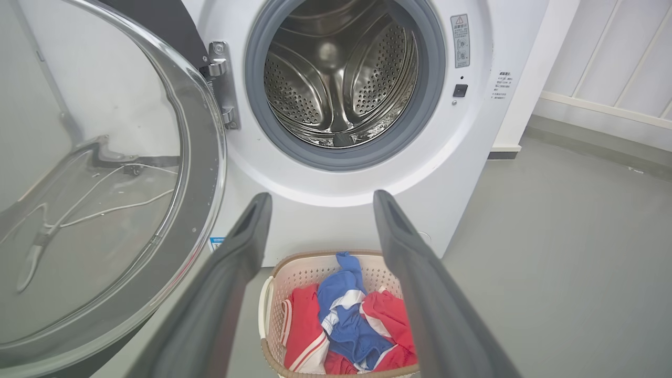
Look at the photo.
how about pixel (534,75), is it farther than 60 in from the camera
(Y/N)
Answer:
N
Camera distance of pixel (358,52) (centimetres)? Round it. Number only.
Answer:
76
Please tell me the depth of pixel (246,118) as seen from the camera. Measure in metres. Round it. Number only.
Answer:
0.45
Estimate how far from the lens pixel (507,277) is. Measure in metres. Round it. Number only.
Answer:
0.69
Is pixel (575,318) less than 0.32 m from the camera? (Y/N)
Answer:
N
